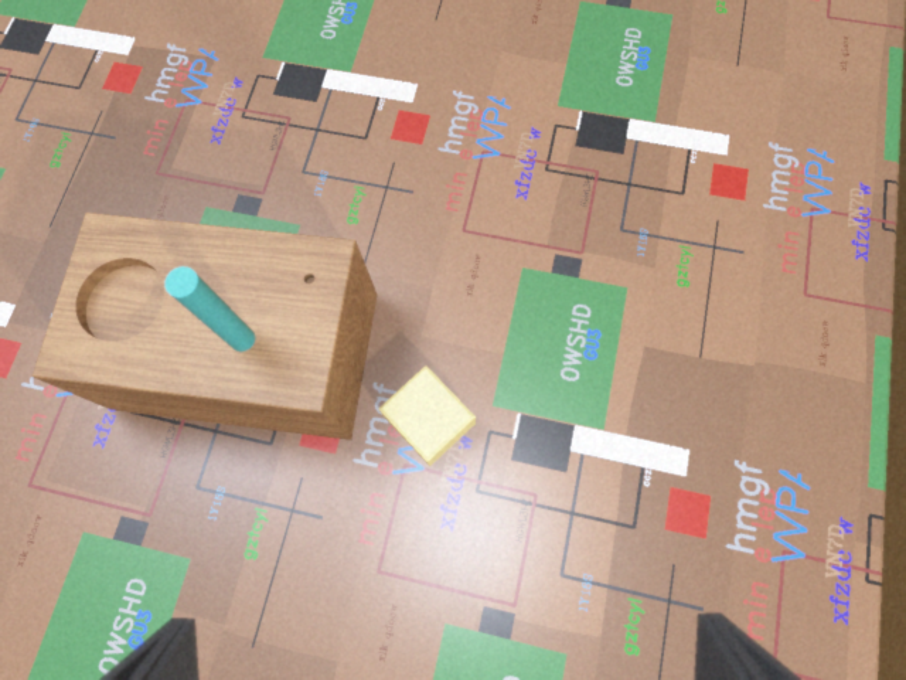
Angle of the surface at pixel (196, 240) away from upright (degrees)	90
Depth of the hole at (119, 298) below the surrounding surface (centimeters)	0.7
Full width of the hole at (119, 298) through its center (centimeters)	3.5
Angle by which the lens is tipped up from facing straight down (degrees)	18
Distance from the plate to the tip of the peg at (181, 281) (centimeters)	5.6
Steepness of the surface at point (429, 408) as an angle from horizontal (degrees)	0
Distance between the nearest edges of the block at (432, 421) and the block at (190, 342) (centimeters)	1.3
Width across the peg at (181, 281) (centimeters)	1.0
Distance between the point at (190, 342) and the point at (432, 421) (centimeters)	10.2
